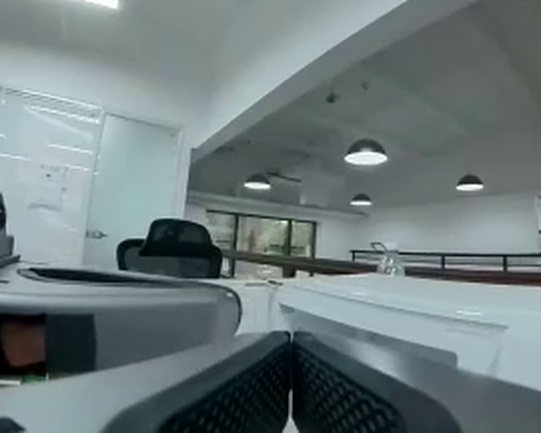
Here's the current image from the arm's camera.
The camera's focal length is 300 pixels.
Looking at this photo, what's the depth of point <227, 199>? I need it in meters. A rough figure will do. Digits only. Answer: 5.69
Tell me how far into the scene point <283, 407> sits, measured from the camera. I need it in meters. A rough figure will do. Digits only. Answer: 0.10
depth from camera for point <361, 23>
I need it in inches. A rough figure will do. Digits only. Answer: 53
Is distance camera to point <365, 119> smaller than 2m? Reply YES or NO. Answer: NO
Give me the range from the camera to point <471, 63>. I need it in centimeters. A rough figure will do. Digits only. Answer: 265
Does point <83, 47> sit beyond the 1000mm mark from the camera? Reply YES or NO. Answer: YES
